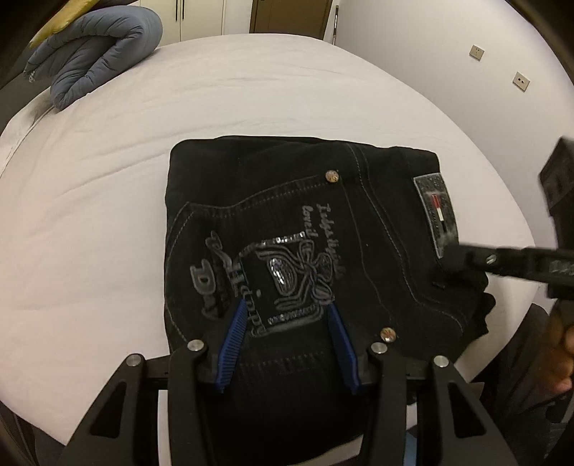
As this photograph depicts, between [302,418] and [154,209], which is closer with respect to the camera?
[302,418]

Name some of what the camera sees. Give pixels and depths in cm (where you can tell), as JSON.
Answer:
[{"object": "folded grey-blue quilt", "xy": [97, 50]}, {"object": "folded black denim pants", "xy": [287, 222], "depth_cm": 15.0}, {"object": "white bedsheet", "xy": [107, 215], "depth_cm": 17.6}]

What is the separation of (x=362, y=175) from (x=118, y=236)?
0.227 metres

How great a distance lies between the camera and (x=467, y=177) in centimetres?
28.3

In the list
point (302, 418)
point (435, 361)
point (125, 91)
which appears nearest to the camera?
point (435, 361)

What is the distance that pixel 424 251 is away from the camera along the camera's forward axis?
155 millimetres

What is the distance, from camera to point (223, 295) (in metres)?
0.131

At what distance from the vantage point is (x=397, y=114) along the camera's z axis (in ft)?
1.134

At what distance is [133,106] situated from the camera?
0.289 meters

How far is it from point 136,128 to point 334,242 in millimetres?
336

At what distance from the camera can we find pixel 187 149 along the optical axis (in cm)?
16.5

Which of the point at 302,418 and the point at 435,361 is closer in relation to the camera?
the point at 435,361

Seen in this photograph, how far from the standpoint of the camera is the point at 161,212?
185 millimetres

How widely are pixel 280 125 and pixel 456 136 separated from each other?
437mm

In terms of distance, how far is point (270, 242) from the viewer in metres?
0.145

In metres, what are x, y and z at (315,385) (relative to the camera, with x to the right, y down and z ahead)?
(0.016, 0.073, 0.098)

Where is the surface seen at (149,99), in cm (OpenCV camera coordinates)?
(-26.7, -28.9, 30.3)

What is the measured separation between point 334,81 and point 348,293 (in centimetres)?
48.3
